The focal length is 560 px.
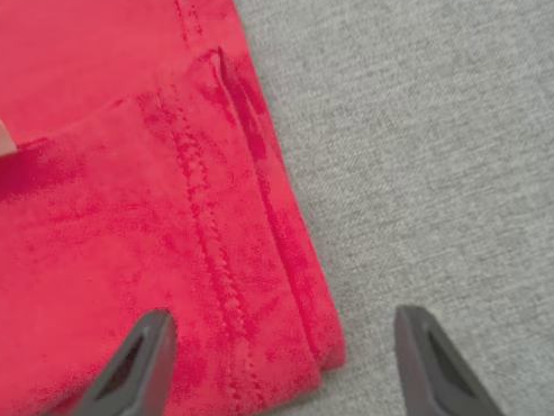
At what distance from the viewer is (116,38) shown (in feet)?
0.588

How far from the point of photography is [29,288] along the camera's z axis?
0.456ft

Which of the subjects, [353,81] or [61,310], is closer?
[61,310]

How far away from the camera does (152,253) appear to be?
5.37 inches

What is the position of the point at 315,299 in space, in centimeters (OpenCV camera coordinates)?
(0.9, 2.1, 12.5)

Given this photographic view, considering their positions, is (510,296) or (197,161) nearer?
(510,296)

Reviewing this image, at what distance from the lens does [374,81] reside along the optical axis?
0.508 feet

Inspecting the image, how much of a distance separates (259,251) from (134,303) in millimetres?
33

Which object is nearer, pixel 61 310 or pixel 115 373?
pixel 115 373

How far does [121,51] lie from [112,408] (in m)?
0.126

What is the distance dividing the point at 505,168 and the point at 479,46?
1.52 inches

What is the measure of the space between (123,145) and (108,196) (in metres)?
0.015

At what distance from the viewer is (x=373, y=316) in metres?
0.123

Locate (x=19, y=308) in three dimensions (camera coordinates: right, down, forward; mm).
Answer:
(-65, 25, 137)

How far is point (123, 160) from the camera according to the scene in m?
0.149

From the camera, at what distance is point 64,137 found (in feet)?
0.509

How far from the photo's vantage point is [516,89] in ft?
0.477

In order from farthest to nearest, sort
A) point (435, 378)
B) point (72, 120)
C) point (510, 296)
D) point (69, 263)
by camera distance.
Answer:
point (72, 120)
point (69, 263)
point (510, 296)
point (435, 378)

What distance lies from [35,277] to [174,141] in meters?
0.050

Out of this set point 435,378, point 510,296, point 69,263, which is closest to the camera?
point 435,378

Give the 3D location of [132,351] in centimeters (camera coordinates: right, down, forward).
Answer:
(-2.5, 2.4, 9.1)

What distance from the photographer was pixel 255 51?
0.169 metres

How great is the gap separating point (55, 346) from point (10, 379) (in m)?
0.013
